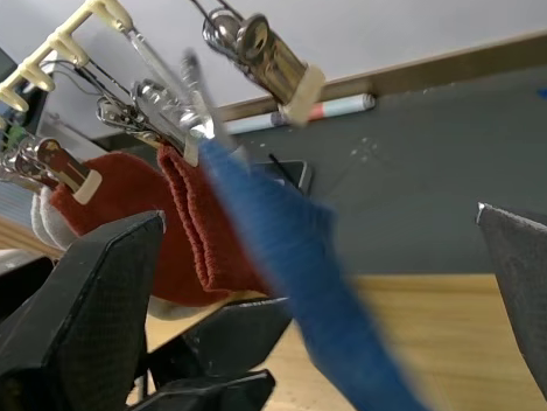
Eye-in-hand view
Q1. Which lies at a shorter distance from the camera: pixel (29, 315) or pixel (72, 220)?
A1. Pixel (29, 315).

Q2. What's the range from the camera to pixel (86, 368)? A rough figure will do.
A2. 3 in.

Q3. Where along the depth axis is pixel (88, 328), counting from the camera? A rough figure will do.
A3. 3 in.

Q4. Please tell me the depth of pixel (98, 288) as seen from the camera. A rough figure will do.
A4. 3 in.

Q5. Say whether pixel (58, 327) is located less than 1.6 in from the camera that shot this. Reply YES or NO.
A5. NO.

